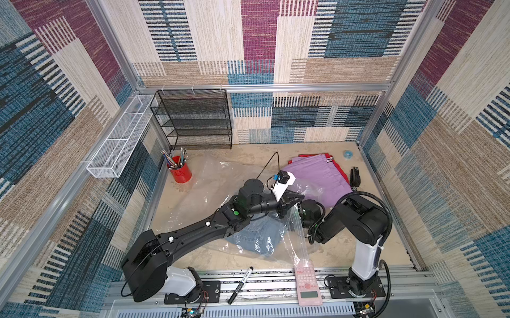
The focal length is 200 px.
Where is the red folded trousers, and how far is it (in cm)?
(328, 157), 110.0 cm
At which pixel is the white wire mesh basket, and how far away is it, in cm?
(112, 157), 72.5 cm
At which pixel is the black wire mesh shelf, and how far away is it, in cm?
(193, 119), 111.8 cm
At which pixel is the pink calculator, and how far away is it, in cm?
(309, 291), 74.2 cm
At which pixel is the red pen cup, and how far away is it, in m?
(181, 174), 1.015 m
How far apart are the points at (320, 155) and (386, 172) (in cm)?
34.3
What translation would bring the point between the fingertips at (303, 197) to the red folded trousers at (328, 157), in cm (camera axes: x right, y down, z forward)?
23.2, -15.5, 42.2
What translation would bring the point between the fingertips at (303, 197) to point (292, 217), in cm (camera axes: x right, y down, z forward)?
-3.3, 7.0, 1.9
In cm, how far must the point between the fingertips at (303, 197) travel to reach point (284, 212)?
9.8
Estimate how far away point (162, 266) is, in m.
0.402
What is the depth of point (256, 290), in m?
0.764
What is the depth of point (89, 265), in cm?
68.2
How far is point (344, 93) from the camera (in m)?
1.012
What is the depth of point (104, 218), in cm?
74.8
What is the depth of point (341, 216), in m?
0.558
